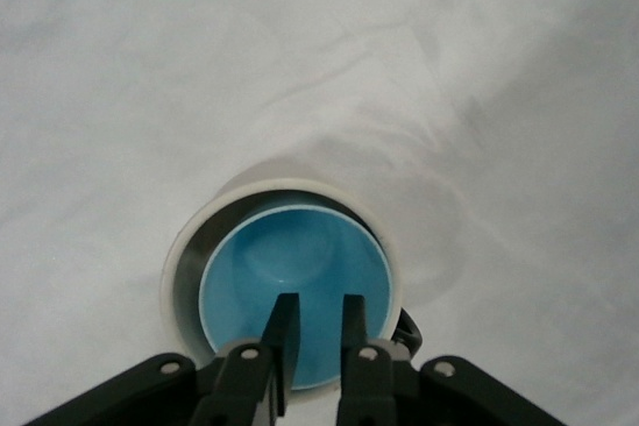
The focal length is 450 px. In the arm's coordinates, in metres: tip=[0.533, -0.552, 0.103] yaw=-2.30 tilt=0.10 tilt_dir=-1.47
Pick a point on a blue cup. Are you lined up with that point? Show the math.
Blue cup: pixel (299, 247)
Spot straight below the gripper: (319, 294)
Error right in the image: about -0.009 m
Error up in the image: about 0.022 m
Image right, in the arm's axes = (cos(yaw), sin(yaw)) = (cos(-2.30), sin(-2.30)) = (-0.666, -0.746)
Image up, in the arm's axes = (-sin(yaw), cos(yaw)) = (0.746, -0.666)
Move = error right * image right + error up * image up = -0.009 * (-0.666, -0.746) + 0.022 * (0.746, -0.666) = (0.022, -0.008) m
New position = tip + move = (0.533, -0.552) + (0.022, -0.008) = (0.555, -0.560) m
Length of the move = sqrt(0.022^2 + (-0.008)^2) = 0.023 m
Lined up (within 0.02 m)? 0.023 >= 0.02, so no
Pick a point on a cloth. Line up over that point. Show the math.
Cloth: pixel (488, 58)
Spot straight below the gripper: (319, 294)
Error right in the image: about 0.100 m
Error up in the image: about 0.124 m
Image right, in the arm's axes = (cos(yaw), sin(yaw)) = (cos(-2.30), sin(-2.30)) = (-0.666, -0.746)
Image up, in the arm's axes = (-sin(yaw), cos(yaw)) = (0.746, -0.666)
Move = error right * image right + error up * image up = 0.100 * (-0.666, -0.746) + 0.124 * (0.746, -0.666) = (0.026, -0.157) m
New position = tip + move = (0.533, -0.552) + (0.026, -0.157) = (0.559, -0.709) m
Length of the move = sqrt(0.026^2 + (-0.157)^2) = 0.159 m
Already lined up (within 0.02 m)? 0.159 >= 0.02, so no
